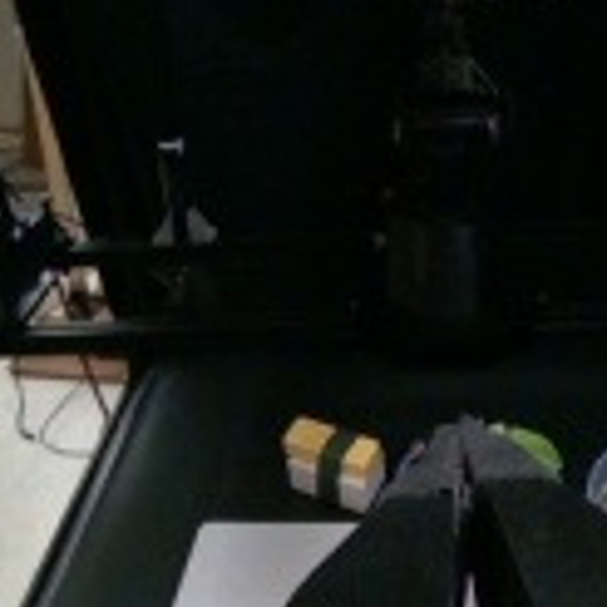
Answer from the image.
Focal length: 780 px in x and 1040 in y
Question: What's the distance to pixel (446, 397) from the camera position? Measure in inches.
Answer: 29.0in

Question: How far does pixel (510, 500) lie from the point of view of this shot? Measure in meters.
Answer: 0.105m

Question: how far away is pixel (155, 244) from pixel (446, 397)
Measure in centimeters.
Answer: 35.0cm

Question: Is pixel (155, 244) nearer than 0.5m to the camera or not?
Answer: no

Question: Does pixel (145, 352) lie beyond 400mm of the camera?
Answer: yes

